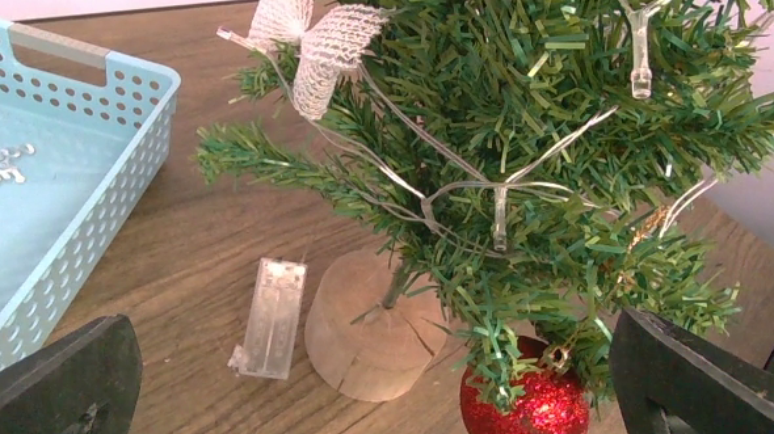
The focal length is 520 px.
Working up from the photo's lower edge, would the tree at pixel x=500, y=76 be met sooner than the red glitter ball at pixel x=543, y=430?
No.
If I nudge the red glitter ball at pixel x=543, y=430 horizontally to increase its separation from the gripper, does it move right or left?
Right.
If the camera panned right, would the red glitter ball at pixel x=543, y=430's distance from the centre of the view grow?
No.
